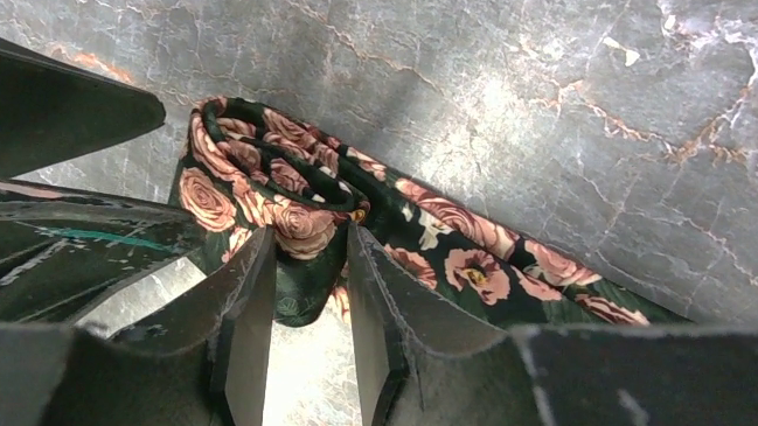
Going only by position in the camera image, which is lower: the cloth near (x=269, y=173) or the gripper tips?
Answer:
The gripper tips
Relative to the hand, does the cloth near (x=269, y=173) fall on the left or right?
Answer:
Left
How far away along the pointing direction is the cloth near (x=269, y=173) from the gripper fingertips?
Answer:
1.8cm
